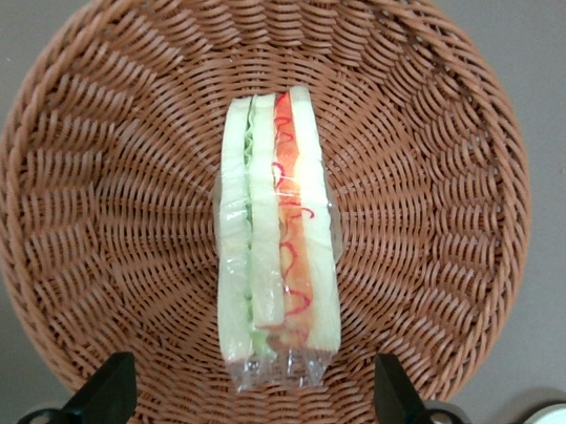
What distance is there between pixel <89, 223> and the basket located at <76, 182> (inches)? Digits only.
1.1
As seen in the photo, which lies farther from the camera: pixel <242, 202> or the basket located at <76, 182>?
basket located at <76, 182>
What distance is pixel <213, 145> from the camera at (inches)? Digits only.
10.2
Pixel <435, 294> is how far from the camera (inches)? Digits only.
10.0
